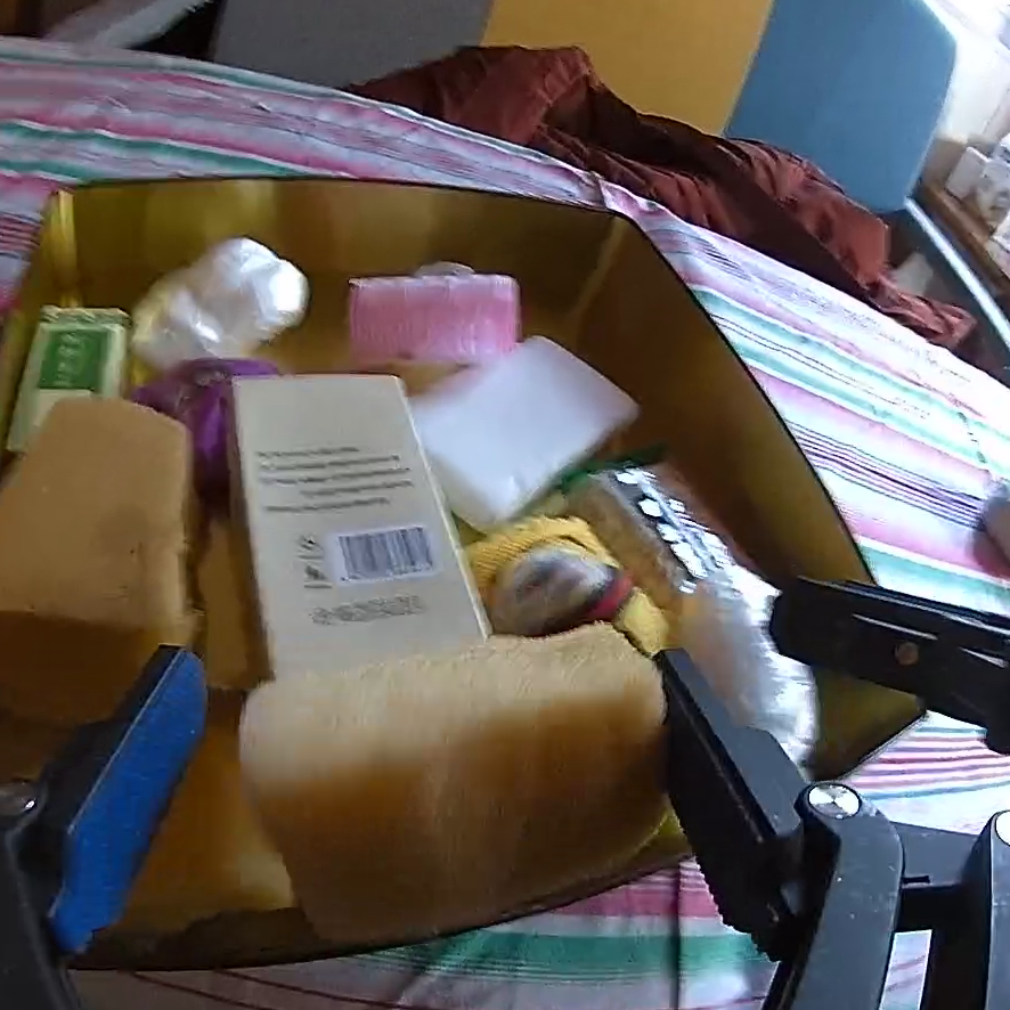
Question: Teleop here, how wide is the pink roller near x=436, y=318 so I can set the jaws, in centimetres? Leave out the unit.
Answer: 4.0

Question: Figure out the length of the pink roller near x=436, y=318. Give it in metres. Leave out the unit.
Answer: 0.069

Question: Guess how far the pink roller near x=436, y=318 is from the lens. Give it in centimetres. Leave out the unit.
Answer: 26.7

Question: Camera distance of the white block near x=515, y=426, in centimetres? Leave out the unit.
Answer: 26.0

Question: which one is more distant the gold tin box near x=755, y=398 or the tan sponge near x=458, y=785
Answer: gold tin box

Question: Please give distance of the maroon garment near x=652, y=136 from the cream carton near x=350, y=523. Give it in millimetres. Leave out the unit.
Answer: 585

